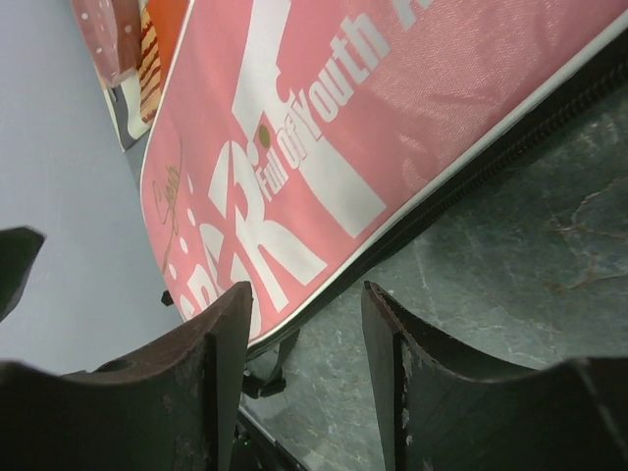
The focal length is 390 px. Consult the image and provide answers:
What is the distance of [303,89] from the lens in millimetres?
150

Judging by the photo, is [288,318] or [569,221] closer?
[569,221]

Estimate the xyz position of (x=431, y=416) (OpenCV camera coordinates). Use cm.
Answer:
(2.0, 3.0, 6.4)

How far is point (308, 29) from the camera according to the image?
136mm

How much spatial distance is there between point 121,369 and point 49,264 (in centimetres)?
64.8

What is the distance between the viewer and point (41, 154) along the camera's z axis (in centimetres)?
58.6

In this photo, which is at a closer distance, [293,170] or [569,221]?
[569,221]

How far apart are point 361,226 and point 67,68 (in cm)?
65.6

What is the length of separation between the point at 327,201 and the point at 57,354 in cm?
63.7

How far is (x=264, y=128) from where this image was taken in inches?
7.34

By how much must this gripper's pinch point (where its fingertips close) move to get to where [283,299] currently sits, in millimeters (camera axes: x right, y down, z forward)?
(-17, 20, 97)

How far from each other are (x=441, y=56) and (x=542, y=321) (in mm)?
92

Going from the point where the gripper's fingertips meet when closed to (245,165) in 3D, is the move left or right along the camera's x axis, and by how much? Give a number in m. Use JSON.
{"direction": "left", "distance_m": 0.036}

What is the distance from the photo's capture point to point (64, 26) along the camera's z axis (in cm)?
59.5

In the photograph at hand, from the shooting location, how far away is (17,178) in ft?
1.873

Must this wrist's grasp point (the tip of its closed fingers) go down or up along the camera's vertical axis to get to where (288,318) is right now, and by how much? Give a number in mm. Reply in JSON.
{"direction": "down", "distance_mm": 33}

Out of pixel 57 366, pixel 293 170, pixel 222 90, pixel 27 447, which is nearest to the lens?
pixel 27 447

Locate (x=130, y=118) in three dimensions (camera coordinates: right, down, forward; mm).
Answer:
(-221, -144, 464)

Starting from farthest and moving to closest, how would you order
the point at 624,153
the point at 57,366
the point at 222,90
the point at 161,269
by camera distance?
the point at 57,366
the point at 161,269
the point at 222,90
the point at 624,153

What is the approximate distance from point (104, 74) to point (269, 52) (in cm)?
36.2

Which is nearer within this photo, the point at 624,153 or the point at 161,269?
the point at 624,153

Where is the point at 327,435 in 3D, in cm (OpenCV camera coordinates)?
(1.2, 15.8, 30.3)

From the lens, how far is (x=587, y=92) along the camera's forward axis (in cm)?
9.1

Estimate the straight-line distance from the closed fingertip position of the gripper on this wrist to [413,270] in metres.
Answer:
0.051

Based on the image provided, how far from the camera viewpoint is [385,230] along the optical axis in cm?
15.0

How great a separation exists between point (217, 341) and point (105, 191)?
641 mm

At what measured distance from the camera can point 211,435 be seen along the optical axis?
3.34 inches
